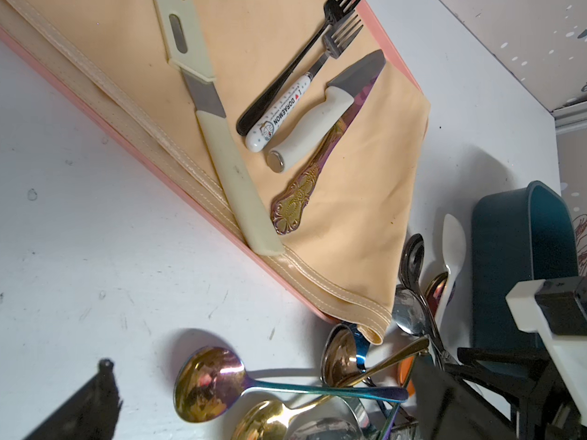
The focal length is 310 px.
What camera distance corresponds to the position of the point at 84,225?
16.2 cm

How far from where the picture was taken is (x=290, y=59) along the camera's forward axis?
0.841 feet

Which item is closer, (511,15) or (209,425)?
(209,425)

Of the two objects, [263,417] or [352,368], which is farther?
[352,368]

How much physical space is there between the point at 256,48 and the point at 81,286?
19.5 cm

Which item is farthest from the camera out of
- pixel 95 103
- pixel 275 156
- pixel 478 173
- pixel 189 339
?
pixel 478 173

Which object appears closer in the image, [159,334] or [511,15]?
[159,334]

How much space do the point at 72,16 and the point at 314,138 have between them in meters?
0.170

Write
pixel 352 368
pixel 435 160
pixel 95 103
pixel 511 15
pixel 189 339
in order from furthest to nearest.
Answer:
pixel 511 15, pixel 435 160, pixel 352 368, pixel 189 339, pixel 95 103

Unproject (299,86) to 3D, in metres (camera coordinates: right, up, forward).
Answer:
(0.004, 0.100, 0.245)

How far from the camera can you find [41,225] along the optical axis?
15.0cm

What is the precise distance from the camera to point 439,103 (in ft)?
1.355

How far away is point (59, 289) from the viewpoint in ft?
0.504

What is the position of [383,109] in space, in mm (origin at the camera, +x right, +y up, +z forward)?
(90, 106, 321)

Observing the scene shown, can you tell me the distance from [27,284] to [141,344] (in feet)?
0.214

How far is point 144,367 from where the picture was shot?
177mm

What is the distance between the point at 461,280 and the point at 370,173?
0.660ft

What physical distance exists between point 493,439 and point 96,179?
0.191 meters

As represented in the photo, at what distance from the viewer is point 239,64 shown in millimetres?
225

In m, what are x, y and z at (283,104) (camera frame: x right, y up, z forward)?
(-0.008, 0.083, 0.234)

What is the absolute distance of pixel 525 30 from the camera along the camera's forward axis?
1.817ft

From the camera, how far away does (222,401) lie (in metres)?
0.190

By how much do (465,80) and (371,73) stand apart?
0.229 metres
